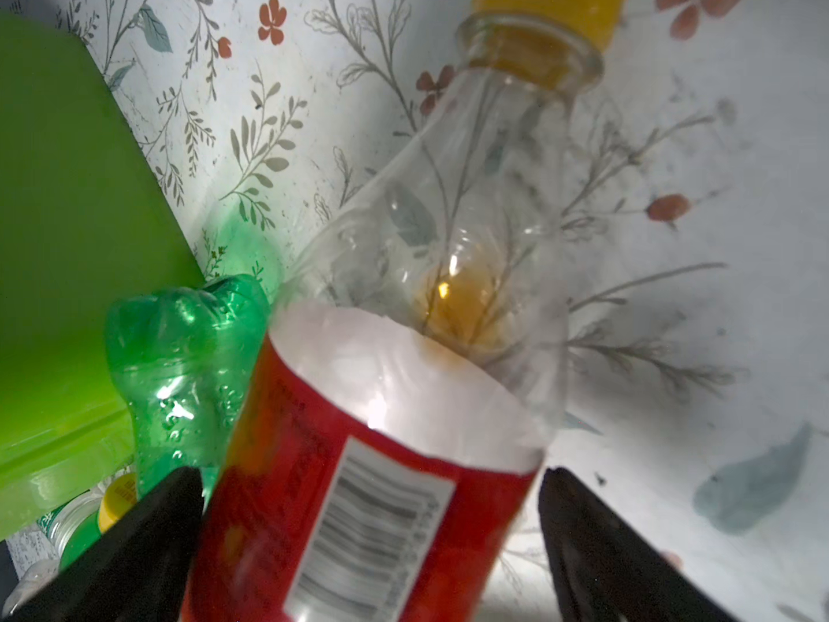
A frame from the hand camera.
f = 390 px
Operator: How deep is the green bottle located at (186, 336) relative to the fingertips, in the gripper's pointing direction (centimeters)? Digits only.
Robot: 5.0
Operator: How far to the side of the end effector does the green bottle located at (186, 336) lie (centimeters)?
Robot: left 6.3
